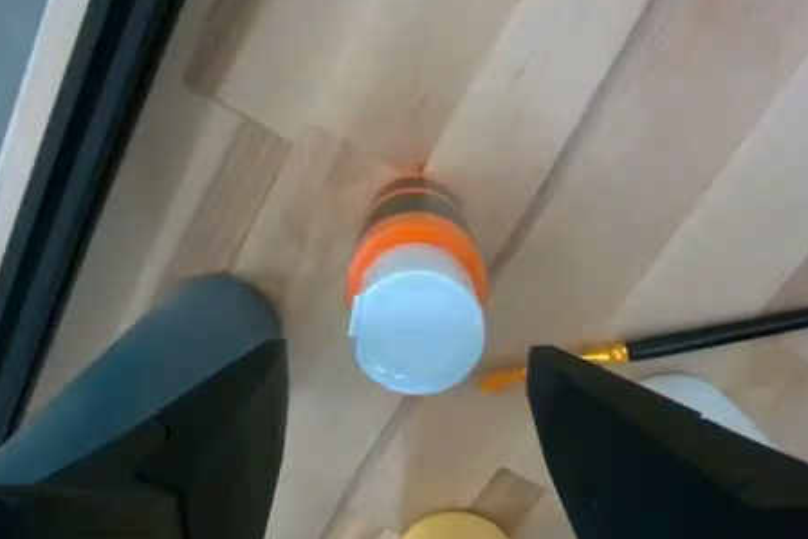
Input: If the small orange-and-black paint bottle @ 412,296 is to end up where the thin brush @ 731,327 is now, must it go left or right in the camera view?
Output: Right.
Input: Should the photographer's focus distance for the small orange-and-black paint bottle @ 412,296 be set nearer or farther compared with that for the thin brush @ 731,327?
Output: Nearer.
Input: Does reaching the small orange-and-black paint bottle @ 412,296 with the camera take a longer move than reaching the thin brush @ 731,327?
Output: No.
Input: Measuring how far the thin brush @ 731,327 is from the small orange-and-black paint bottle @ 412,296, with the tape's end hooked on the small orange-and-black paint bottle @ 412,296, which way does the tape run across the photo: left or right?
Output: Right.
